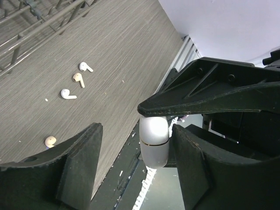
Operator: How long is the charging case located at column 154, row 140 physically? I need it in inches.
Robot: Based on the photo, the length of the charging case located at column 154, row 140 is estimated at 1.6 inches.
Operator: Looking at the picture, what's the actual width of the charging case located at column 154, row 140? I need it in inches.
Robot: The width of the charging case located at column 154, row 140 is 0.8 inches.
